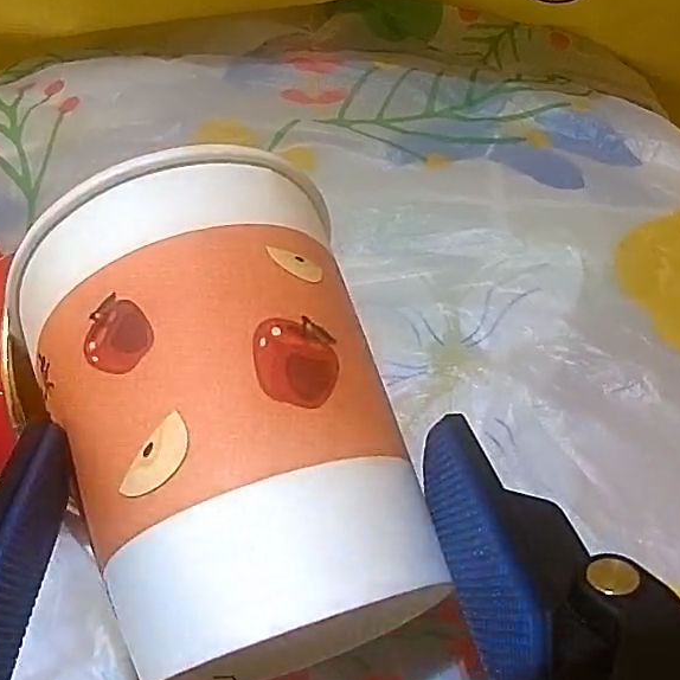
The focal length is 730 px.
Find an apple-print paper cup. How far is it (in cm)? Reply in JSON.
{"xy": [239, 419], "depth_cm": 10.0}
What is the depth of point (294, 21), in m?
0.330
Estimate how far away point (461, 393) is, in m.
0.194
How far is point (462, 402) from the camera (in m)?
0.192
